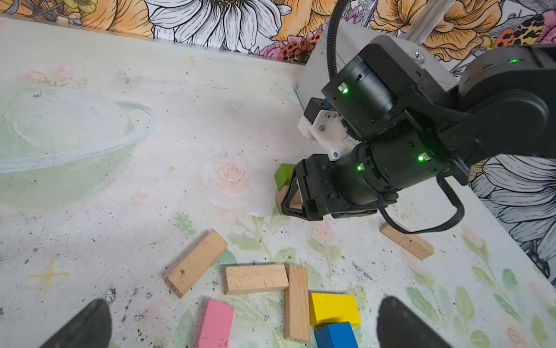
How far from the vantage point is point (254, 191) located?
418mm

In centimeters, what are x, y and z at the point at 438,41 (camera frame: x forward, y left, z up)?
(80.0, -43.0, 34.0)

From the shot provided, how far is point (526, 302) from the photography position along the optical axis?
20.82 inches

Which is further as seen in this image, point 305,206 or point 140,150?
point 140,150

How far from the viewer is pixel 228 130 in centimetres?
47.1

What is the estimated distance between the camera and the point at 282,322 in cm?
32.7

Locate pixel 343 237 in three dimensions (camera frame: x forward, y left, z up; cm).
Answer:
(44.1, -9.5, -8.7)

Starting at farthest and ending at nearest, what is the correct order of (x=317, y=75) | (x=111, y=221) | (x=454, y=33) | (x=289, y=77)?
1. (x=454, y=33)
2. (x=289, y=77)
3. (x=317, y=75)
4. (x=111, y=221)

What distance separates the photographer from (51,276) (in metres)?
0.25

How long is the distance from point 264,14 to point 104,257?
1.853ft

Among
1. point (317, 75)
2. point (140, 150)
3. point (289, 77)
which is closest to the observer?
point (140, 150)

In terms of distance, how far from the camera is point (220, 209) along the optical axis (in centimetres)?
37.5

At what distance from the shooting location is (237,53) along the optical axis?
674mm

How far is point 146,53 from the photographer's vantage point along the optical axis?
502mm

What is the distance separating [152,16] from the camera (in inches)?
21.07

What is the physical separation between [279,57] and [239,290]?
589 mm

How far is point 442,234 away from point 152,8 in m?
0.68

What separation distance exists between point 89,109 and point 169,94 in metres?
0.13

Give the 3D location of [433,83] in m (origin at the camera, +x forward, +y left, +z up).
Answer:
(0.253, -0.131, 0.073)

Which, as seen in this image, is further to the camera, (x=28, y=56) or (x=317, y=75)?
(x=317, y=75)

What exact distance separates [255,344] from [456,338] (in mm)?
290

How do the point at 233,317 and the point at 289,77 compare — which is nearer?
the point at 233,317

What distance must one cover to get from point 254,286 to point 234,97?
33.9cm
